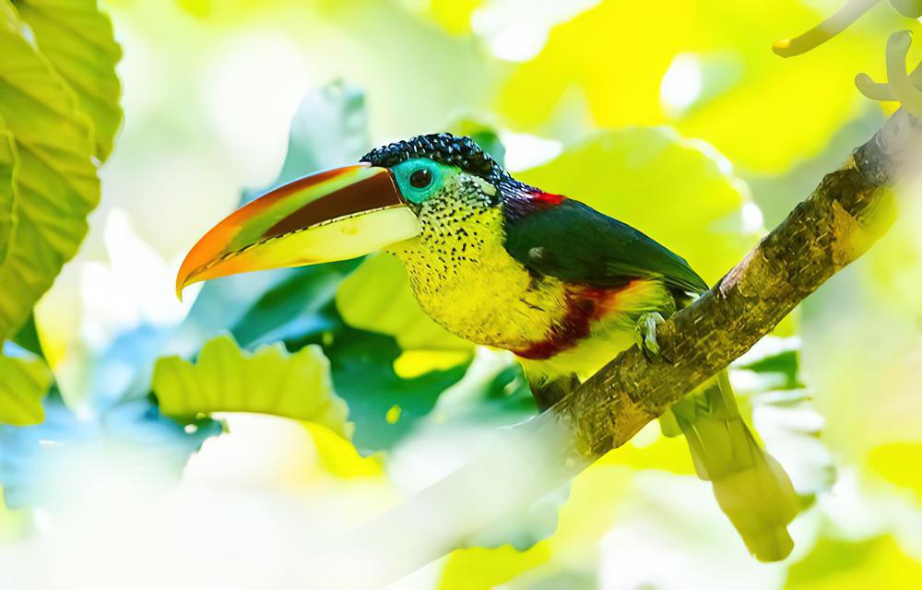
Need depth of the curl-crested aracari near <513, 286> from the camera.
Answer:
That's 0.614 m.
